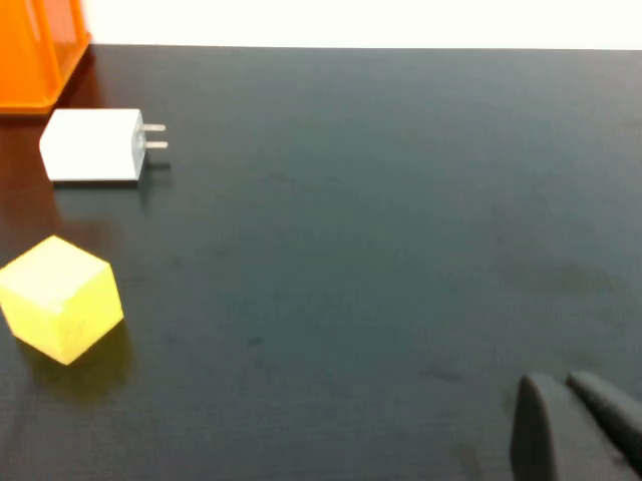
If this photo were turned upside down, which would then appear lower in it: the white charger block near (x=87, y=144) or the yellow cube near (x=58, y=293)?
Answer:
The white charger block.
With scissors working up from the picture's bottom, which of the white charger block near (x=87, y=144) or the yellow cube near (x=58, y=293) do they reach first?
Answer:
The yellow cube.
